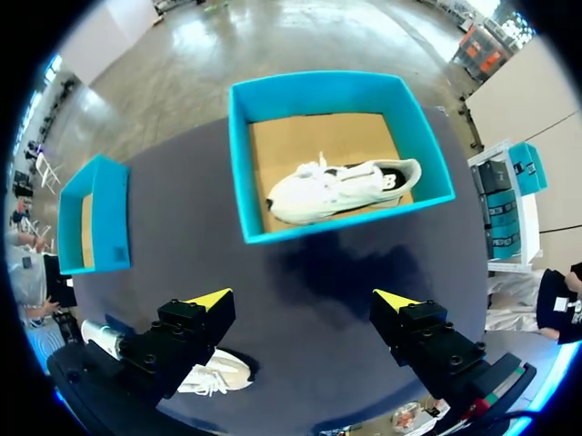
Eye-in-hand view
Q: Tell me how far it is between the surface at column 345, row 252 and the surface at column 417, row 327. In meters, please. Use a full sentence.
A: Between the surface at column 345, row 252 and the surface at column 417, row 327, the distance is 0.329 meters.
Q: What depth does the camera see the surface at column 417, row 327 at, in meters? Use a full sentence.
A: Looking through the camera, the surface at column 417, row 327 is about 0.067 meters away.
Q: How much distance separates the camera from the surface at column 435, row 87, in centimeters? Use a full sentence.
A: The distance between the lens and the surface at column 435, row 87 is 145.6 centimeters.
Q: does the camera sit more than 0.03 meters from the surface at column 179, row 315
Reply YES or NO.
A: YES
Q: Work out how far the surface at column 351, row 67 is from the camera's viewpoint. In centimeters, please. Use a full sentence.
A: Along the camera's viewing axis, the surface at column 351, row 67 is 138.6 centimeters out.
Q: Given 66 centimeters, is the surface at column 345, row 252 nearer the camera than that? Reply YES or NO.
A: YES
